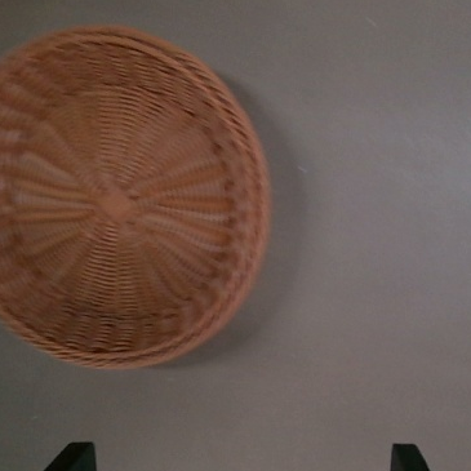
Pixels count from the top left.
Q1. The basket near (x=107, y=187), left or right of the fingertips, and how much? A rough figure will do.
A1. 15cm left, approximately.

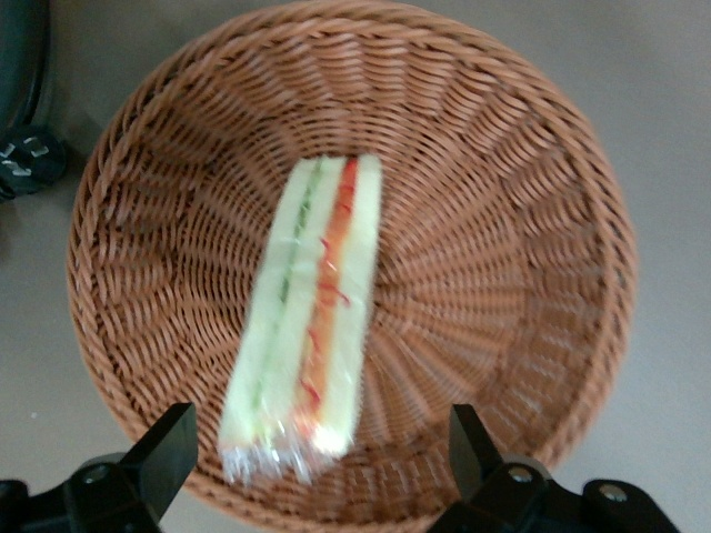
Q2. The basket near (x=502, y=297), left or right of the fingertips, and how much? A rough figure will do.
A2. 10cm right, approximately.

